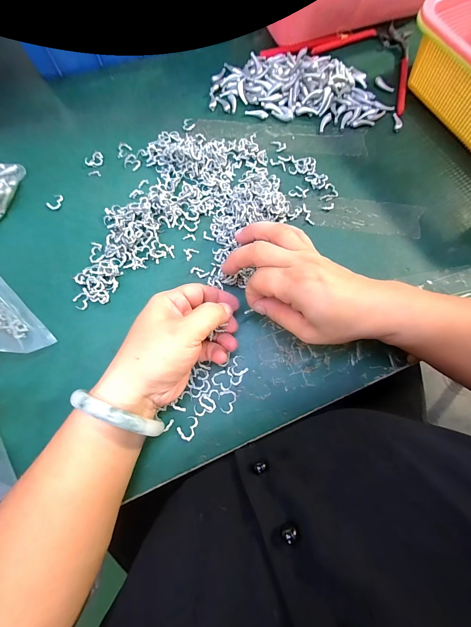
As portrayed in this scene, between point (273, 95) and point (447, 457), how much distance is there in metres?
0.417

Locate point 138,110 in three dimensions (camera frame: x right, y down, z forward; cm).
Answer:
(-12.6, -26.5, 34.6)

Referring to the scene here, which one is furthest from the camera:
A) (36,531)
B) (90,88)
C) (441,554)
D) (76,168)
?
(90,88)

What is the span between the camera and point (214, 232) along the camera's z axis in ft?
0.942

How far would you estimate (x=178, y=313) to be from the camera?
20.9 centimetres

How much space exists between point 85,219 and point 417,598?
0.385 meters

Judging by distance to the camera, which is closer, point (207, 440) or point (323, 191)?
point (207, 440)

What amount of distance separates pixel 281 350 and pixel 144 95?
37.9cm

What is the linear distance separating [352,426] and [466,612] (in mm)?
100

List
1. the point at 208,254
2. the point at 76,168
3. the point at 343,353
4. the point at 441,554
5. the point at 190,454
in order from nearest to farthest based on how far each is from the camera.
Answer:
the point at 441,554 < the point at 190,454 < the point at 343,353 < the point at 208,254 < the point at 76,168

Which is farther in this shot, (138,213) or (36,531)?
(138,213)

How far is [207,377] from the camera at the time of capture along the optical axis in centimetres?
24.8

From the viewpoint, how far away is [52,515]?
162 mm

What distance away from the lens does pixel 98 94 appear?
13.92 inches

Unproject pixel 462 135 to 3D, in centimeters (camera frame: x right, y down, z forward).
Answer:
(27.5, -21.6, 32.1)

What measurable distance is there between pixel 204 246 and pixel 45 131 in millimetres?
267

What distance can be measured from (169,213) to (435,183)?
315mm

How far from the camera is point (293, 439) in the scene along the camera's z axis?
200mm

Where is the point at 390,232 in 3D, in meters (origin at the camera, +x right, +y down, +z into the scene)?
(0.173, -0.091, 0.297)

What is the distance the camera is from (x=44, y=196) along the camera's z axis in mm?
306

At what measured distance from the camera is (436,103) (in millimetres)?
327

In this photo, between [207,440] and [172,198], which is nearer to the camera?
[207,440]

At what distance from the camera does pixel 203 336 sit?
19.3 centimetres
